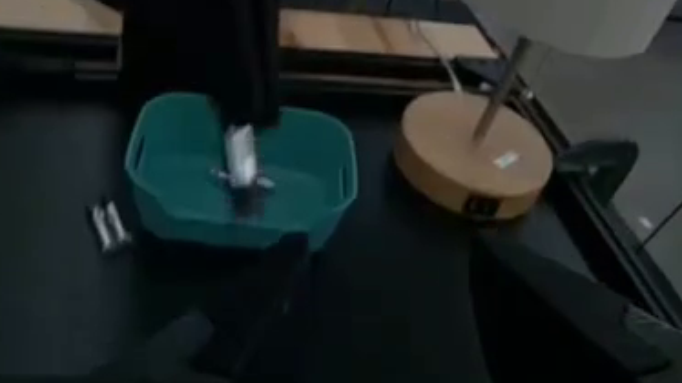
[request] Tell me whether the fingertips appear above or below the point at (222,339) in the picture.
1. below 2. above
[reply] 2.
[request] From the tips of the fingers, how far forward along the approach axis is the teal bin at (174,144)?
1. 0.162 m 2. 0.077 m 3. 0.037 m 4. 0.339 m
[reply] 4.
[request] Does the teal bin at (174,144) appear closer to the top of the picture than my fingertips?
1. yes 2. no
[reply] 1.
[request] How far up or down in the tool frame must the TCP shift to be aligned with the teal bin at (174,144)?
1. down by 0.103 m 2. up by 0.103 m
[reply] 1.
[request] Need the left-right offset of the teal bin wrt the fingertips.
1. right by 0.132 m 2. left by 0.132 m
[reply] 2.
